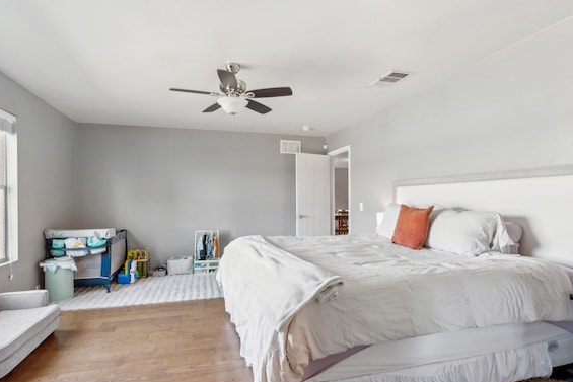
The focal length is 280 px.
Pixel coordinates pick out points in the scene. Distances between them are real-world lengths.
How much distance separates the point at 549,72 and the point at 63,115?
566 cm

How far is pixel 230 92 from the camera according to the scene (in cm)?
250

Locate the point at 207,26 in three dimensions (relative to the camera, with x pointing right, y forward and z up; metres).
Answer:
(-0.59, 2.07, 1.20)

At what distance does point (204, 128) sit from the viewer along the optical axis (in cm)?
505

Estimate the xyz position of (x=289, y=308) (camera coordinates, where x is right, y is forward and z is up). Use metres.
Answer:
(0.01, 1.31, -0.56)

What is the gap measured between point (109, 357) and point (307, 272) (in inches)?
73.1

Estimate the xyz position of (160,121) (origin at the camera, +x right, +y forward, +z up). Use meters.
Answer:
(-2.08, 4.55, 1.14)

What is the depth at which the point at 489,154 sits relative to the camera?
263 centimetres

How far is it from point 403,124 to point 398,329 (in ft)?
9.32

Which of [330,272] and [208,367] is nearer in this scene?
[330,272]

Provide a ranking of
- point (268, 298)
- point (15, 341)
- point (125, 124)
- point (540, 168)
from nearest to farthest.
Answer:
point (268, 298)
point (15, 341)
point (540, 168)
point (125, 124)

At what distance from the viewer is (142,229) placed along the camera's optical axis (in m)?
4.79

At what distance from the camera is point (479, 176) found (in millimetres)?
2673

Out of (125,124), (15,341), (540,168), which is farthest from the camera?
(125,124)

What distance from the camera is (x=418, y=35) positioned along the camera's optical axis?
2.26 m

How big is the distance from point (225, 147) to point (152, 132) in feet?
4.25

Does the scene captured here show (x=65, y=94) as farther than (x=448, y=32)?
Yes

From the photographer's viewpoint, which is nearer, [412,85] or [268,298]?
[268,298]

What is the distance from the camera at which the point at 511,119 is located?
8.12 ft

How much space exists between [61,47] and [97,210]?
10.1 feet

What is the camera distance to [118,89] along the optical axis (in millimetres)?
3208

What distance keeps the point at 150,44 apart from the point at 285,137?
348cm

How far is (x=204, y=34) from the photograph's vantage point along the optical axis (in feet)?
7.11
